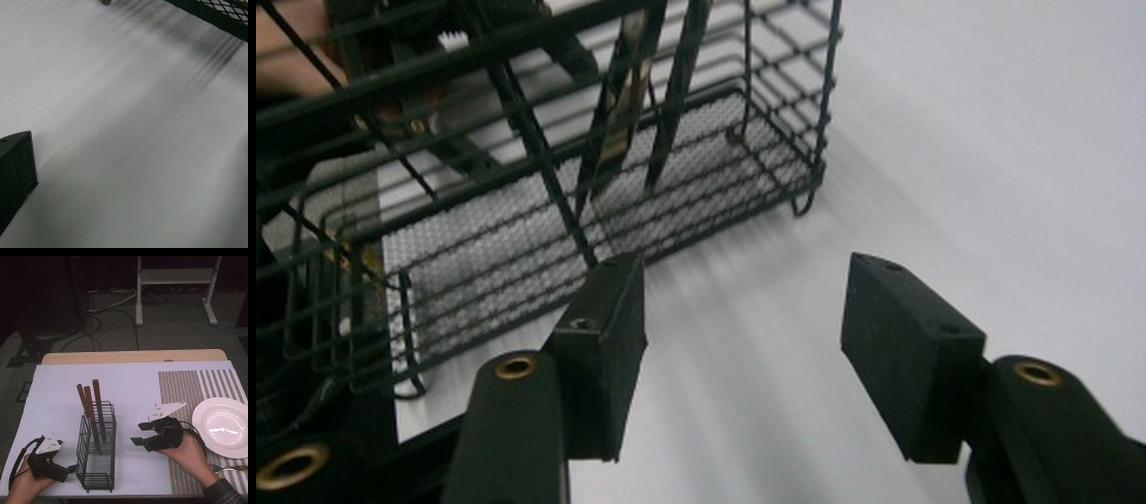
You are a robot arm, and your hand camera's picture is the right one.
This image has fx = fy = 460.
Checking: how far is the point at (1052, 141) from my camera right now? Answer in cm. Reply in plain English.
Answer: The point at (1052, 141) sits 22.7 centimeters from the camera.
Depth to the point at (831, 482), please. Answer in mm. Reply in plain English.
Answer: In this image, the depth of the point at (831, 482) is roughly 157 millimeters.
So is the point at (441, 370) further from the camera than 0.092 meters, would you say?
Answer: Yes.
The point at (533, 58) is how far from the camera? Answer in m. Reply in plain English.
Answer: The camera sees the point at (533, 58) at a depth of 0.324 meters.
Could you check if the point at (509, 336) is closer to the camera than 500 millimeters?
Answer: Yes.
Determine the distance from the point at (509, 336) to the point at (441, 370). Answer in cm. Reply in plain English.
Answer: The distance from the point at (509, 336) to the point at (441, 370) is 3.2 centimeters.
